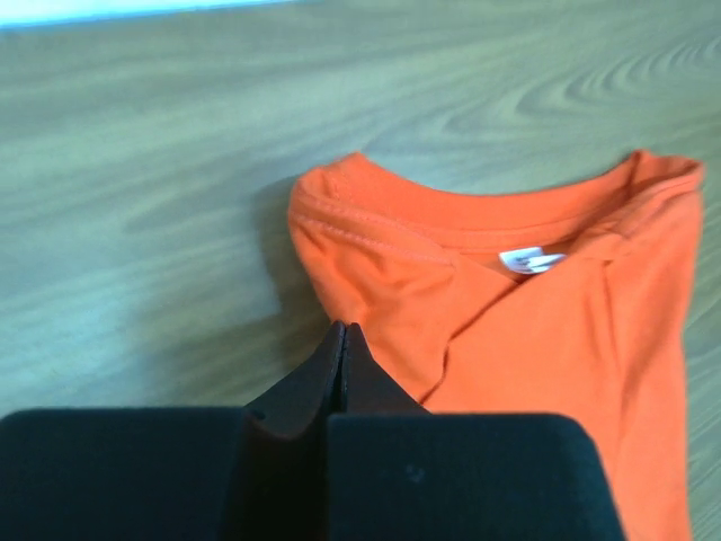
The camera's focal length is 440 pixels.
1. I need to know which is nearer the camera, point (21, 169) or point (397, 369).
point (21, 169)
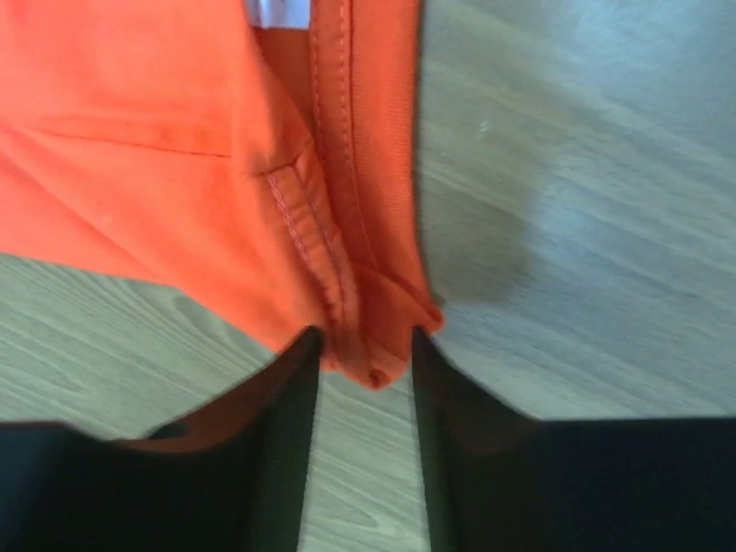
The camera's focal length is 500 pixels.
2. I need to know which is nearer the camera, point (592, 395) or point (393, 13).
point (393, 13)
